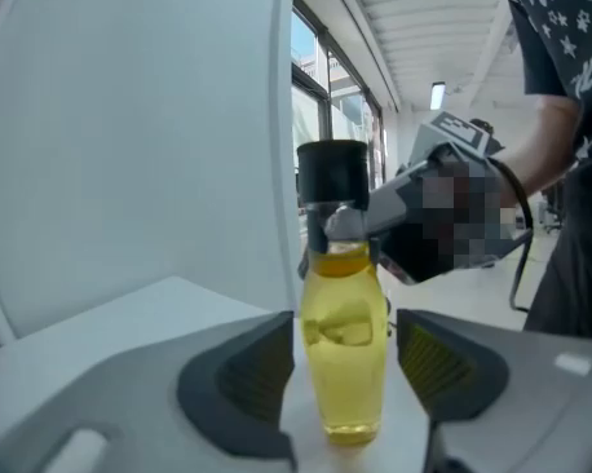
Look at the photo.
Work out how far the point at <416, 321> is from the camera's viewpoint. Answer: Approximately 88 mm
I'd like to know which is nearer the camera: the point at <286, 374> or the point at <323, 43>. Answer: The point at <286, 374>
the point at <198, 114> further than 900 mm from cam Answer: No
